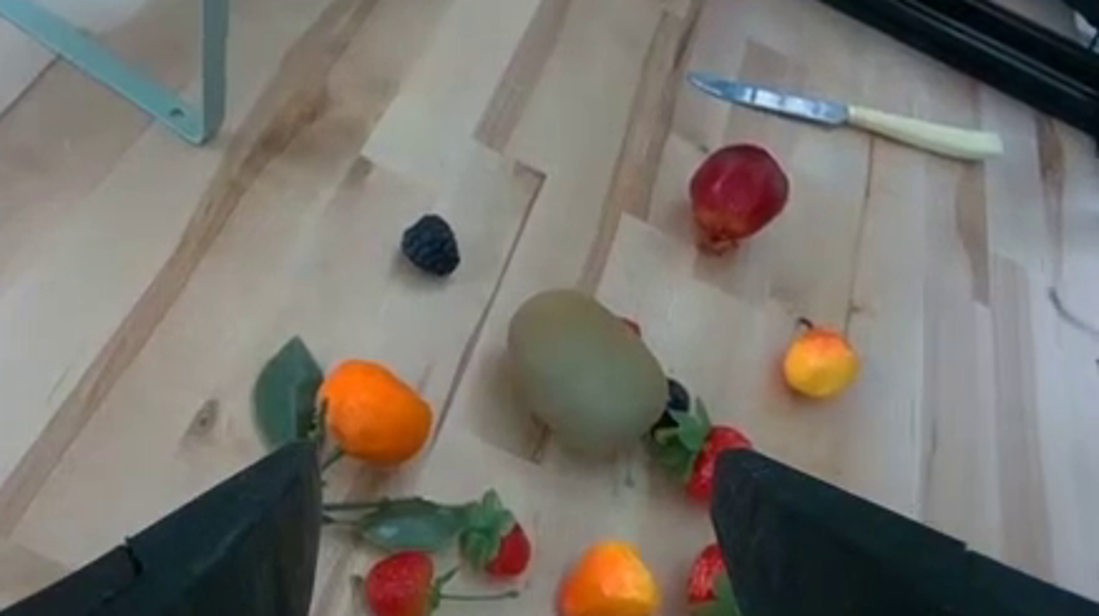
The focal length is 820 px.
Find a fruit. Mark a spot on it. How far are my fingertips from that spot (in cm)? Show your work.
Where the fingertips would meet: pixel (522, 479), depth ≈ 11.0 cm
Fruit: pixel (738, 179), depth ≈ 40.3 cm
Ahead = object depth - fingertip depth = 40.3 - 11.0 = 29.3 cm
Right of the fingertips ≈ 13.4 cm
Down from the fingertips ≈ -9.7 cm
Straight-line distance = √(ahead² + right² + down²) = √(29.3² + 13.4² + (-9.7)²) = 33.6 cm
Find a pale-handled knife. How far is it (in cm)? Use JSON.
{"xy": [956, 142], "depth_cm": 51.4}
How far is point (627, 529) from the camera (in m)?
0.331
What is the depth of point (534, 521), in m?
0.321
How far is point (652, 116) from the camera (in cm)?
46.2
